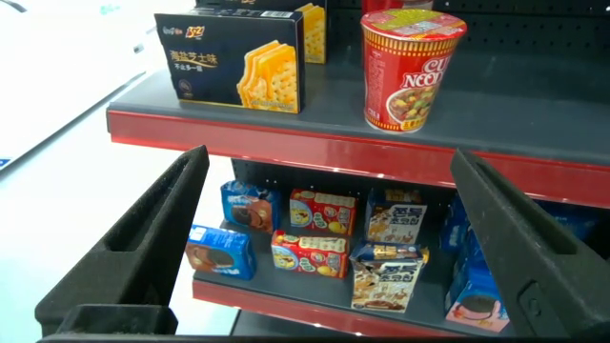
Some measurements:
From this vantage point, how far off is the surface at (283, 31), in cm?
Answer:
Approximately 29.2 centimeters.
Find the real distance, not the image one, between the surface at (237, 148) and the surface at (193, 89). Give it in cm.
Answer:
Roughly 8.9 centimeters.
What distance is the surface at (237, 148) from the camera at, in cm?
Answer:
That's 31.1 centimeters.
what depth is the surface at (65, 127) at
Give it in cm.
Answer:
The depth is 169.2 centimeters.
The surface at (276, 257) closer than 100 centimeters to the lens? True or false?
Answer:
True
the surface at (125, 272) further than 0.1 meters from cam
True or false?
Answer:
False
